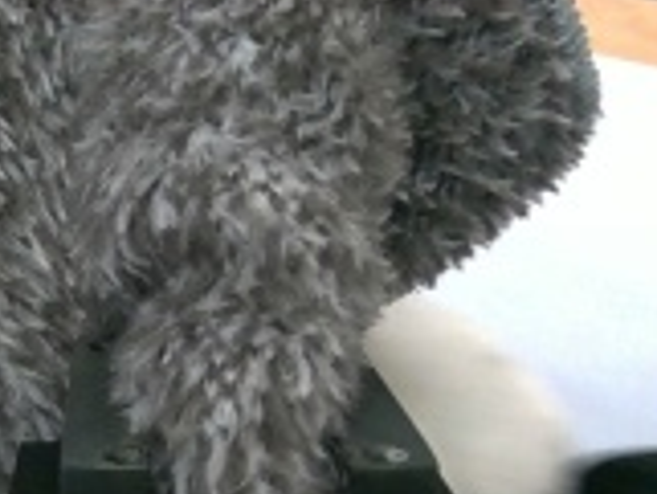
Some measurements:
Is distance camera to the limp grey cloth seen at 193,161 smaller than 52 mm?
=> no
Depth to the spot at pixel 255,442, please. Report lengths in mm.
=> 76 mm
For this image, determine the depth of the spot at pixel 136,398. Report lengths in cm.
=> 8.2 cm
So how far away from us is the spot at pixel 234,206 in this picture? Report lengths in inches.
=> 3.3 in
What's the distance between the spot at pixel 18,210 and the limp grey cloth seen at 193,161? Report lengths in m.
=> 0.023 m
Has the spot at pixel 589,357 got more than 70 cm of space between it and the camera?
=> no
